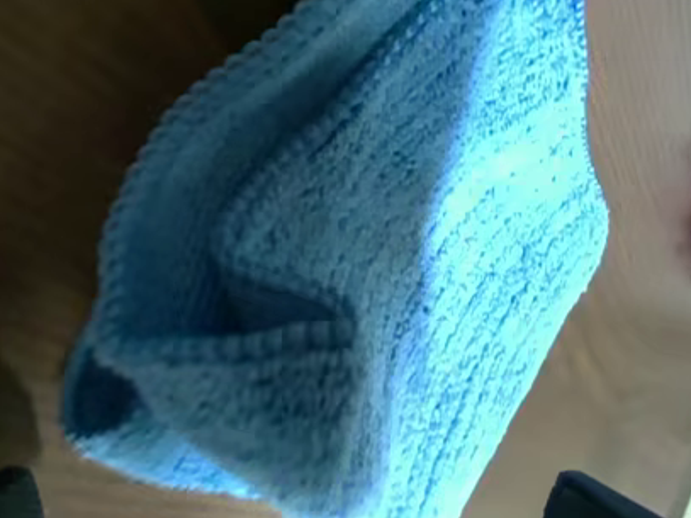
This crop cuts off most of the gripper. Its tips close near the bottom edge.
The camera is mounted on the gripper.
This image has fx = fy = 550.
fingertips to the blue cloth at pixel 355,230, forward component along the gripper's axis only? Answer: 24 mm.
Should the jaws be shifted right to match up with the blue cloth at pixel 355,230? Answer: Yes.
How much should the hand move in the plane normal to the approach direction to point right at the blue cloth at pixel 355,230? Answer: Right 13 mm / up 40 mm.
